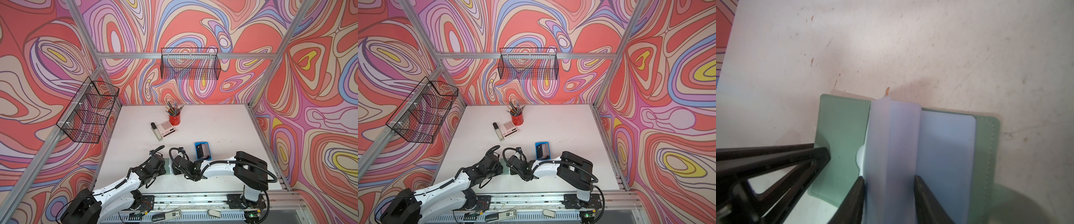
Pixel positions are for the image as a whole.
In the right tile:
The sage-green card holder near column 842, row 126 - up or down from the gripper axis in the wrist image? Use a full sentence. In the gripper's camera frame, the direction toward the sage-green card holder near column 842, row 126 is up.
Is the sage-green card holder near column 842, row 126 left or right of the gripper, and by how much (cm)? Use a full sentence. The off-center distance of the sage-green card holder near column 842, row 126 from the gripper centerline is 4.7 centimeters to the left.
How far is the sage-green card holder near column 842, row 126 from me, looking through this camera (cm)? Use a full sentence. In this image, the depth of the sage-green card holder near column 842, row 126 is roughly 13.3 centimeters.
